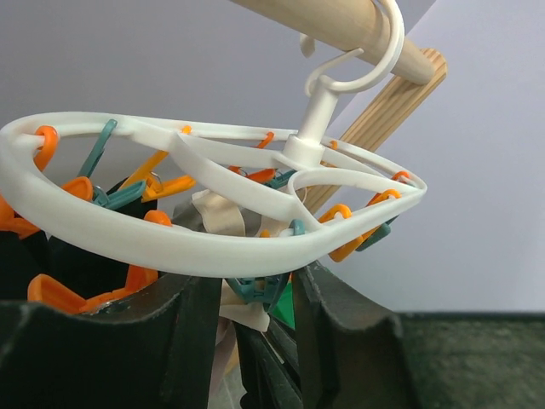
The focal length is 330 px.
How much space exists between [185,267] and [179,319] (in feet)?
0.066

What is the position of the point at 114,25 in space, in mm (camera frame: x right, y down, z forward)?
(-161, -186, 338)

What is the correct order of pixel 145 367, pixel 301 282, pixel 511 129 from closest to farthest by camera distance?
pixel 145 367 → pixel 301 282 → pixel 511 129

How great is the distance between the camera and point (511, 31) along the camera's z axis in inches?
25.24

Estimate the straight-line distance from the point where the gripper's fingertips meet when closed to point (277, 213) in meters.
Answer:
0.023

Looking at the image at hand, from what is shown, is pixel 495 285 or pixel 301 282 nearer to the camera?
pixel 301 282

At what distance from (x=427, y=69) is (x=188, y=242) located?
1.152 ft

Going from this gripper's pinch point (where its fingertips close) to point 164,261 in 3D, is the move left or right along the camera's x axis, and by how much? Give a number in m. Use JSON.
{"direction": "left", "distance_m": 0.024}

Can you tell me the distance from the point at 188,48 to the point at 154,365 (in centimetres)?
42.8

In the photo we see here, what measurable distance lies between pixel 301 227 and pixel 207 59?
39.5 centimetres

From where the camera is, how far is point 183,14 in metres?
0.378

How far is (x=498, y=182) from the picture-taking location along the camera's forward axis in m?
0.696

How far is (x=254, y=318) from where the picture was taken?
162 mm

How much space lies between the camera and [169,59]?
1.344ft

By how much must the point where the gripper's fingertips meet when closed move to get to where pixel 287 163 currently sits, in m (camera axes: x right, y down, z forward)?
(0.015, -0.043, 0.043)

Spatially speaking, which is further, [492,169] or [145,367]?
[492,169]

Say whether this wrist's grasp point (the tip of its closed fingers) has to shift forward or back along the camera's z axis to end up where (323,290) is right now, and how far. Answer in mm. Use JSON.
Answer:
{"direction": "back", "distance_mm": 61}

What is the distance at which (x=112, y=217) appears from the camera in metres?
0.092

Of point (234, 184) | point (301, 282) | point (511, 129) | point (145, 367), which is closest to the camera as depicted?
point (145, 367)

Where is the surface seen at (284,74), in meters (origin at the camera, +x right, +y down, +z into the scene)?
(0.024, -0.233, 0.586)

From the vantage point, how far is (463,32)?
0.685 metres

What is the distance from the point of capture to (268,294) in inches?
5.78

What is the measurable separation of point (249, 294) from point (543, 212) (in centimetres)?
75.7

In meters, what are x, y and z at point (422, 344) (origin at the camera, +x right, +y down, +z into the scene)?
(0.014, 0.013, 0.031)

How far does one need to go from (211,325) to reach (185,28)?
383 millimetres

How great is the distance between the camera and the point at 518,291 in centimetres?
71.0

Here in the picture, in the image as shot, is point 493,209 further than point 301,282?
Yes
